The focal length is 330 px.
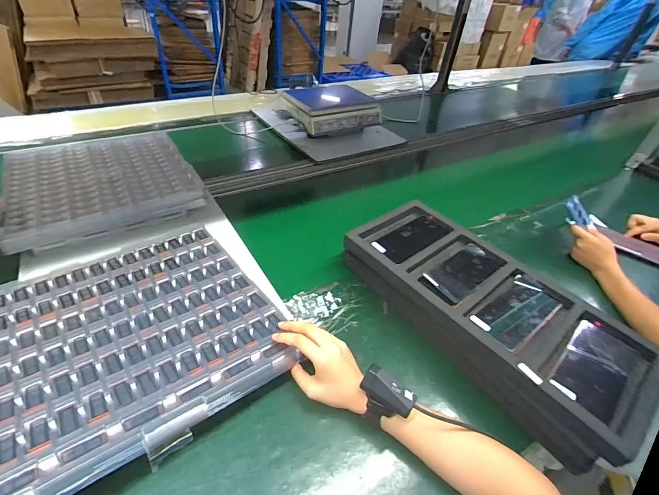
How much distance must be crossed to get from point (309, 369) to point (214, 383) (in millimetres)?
136

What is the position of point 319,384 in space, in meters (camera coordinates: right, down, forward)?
(-0.015, 0.192, 0.467)

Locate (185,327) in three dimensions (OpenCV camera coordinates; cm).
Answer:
(-22.1, 12.2, 49.9)

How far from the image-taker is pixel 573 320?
563 mm

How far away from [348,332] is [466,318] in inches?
7.73

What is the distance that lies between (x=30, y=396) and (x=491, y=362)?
0.610 metres

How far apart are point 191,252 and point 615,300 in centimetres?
87.9

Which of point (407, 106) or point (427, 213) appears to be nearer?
point (427, 213)

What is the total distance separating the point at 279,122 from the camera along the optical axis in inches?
50.00

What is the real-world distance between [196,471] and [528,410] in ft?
1.502

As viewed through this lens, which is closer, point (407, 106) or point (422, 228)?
point (422, 228)

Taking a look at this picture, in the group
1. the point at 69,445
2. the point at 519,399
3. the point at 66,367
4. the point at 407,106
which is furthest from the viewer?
the point at 407,106

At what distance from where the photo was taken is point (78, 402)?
1.250ft

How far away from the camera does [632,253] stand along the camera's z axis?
855mm

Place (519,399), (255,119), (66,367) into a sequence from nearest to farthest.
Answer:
1. (66,367)
2. (519,399)
3. (255,119)

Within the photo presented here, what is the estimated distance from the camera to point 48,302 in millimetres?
512

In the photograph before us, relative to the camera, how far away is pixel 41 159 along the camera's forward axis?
81.5 cm

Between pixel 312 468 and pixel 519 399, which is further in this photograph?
pixel 519 399

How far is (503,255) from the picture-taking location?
0.666 metres

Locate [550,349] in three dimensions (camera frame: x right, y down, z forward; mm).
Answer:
(326, 152, 512)

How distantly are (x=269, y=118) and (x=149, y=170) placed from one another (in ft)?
2.146

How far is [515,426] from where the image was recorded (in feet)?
1.676

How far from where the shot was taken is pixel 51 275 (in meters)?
0.560
